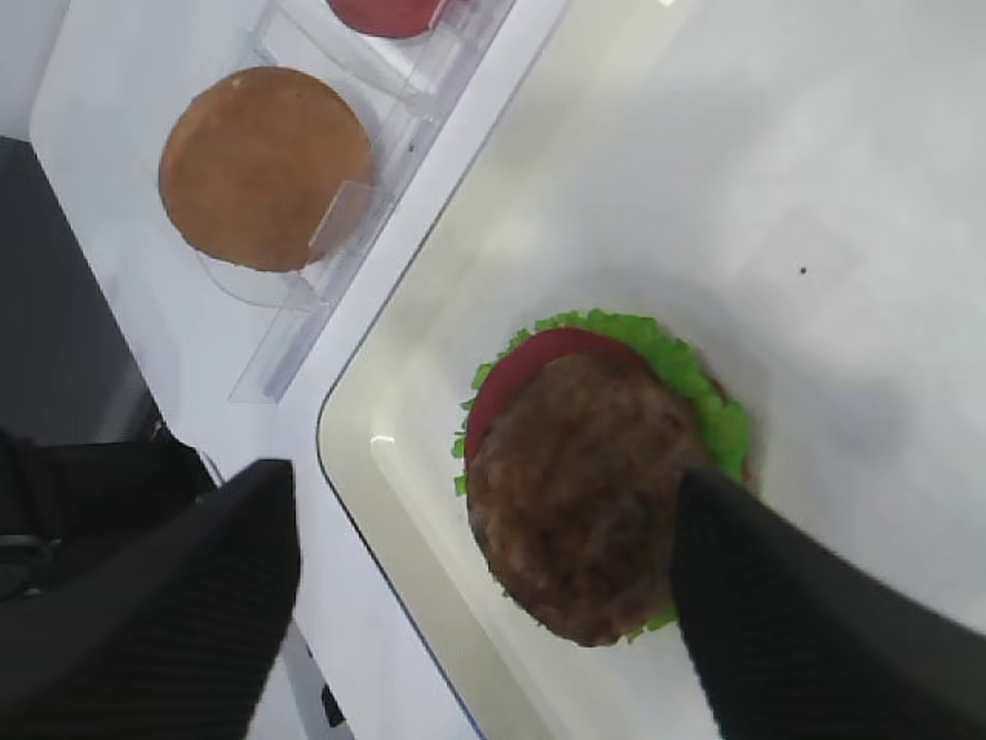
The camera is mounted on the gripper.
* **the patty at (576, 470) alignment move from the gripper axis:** right by 2.7 centimetres, down by 5.9 centimetres
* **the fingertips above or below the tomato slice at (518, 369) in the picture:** below
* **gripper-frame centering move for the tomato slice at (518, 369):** right by 0.9 centimetres, down by 4.2 centimetres
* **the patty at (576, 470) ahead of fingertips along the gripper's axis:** 10.8 centimetres
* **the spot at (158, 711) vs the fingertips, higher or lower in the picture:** lower
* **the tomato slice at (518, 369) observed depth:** 27.9 centimetres
